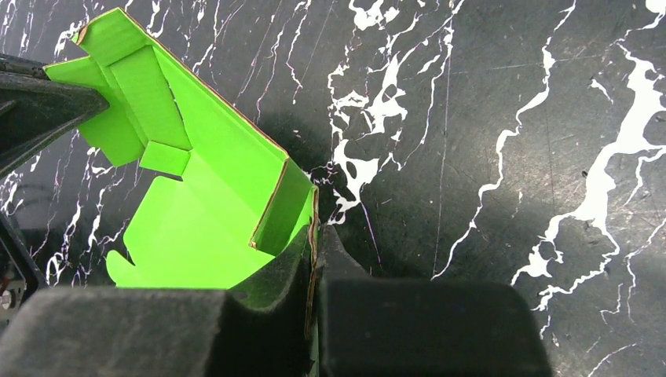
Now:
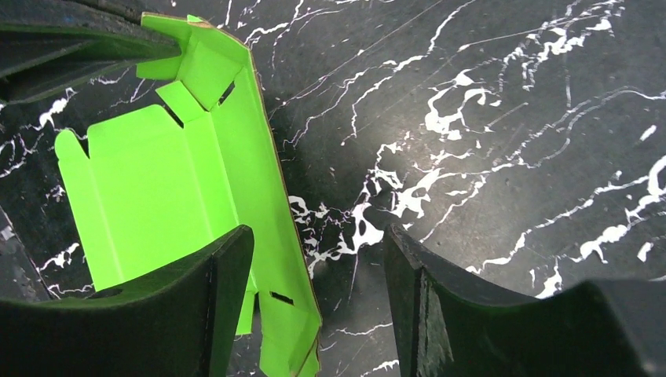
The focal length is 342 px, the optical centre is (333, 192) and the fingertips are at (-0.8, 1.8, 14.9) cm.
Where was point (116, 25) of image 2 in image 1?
[22, 78]
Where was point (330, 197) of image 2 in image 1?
[306, 160]
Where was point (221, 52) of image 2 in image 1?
[125, 54]
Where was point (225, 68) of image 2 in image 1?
[147, 74]
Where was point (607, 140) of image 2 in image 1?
out of view
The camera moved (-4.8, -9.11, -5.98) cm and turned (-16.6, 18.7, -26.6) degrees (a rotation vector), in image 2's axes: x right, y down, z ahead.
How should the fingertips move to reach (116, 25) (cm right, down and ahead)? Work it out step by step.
In image 1: (22, 78)
Lens distortion: small
Corrected for the turn = (22, 78) rotated by (16.6, -18.7, 26.6) degrees = (-240, -471)
Disparity in y = -471 - 25 = -496 px
Pixels from centre = -471 - 192 = -663 px
Depth = (focal length · move down - pixels from centre · move ahead) / disparity = (342 · (-9.11) - (-663) · (-5.98)) / (-496) = (-3115.62 - 3964.74) / (-496) = -7080.36 / (-496) = 14.3 cm
Right of the camera ≈ -9.2 cm
Down from the camera ≈ -7.1 cm
Offset = (right, down, depth) - fingertips = (-9.2, -7.1, 14.3) - (-0.8, 1.8, 14.9) = (-8.4, -8.9, -0.6) cm
Between the fingers? no
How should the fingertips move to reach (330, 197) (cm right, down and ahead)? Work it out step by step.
In image 1: (306, 160)
Lens distortion: small
Corrected for the turn = (306, 160) rotated by (16.6, -18.7, 26.6) degrees = (229, 11)
Disparity in y = 11 - 197 = -186 px
Pixels from centre = 11 - 192 = -181 px
Depth = (focal length · move down - pixels from centre · move ahead) / disparity = (342 · (-9.11) - (-181) · (-5.98)) / (-186) = (-3115.62 - 1082.38) / (-186) = -4198 / (-186) = 22.6 cm
Right of the camera = (x - centre x) · depth / focal length = (330 - 333) · 22.6 / 342 = -0.2 cm
Down from the camera = (y - centre y) · depth / focal length = (197 - 192) · 22.6 / 342 = 0.3 cm
Offset = (right, down, depth) - fingertips = (-0.2, 0.3, 22.6) - (-0.8, 1.8, 14.9) = (0.6, -1.5, 7.7) cm
Between the fingers? no
